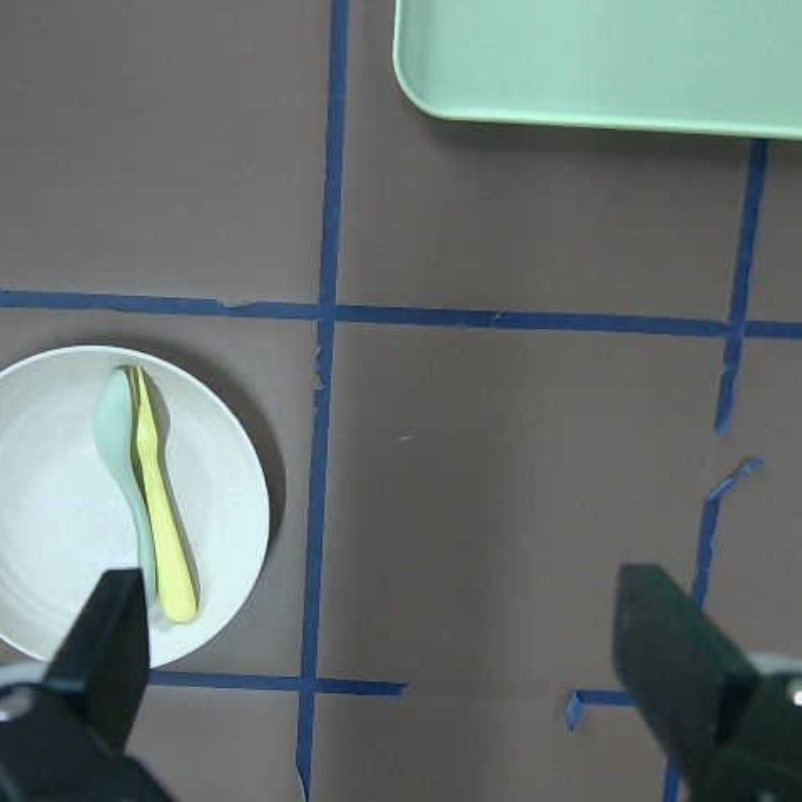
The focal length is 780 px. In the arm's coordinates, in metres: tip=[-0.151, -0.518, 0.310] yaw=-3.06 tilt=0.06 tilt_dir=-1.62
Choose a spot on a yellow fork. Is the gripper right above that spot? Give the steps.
Yellow fork: at (167, 517)
Spot straight below the gripper: (350, 388)
Offset right in the image ≈ -0.111 m
Offset up in the image ≈ -0.075 m
Image right, in the arm's axes = (cos(yaw), sin(yaw)) = (cos(-3.06), sin(-3.06)) = (-0.997, -0.082)
Image up, in the arm's axes = (-sin(yaw), cos(yaw)) = (0.082, -0.997)
Move = offset right × image right + offset up × image up = -0.111 × (-0.997, -0.082) + (-0.075) × (0.082, -0.997) = (0.105, 0.084) m
Target = tip + move = (-0.151, -0.518) + (0.105, 0.084) = (-0.046, -0.434) m
Distance to move = √(0.105² + 0.084²) = 0.134 m
Lined up (within 0.02 m)? 0.134 ≥ 0.02, so no
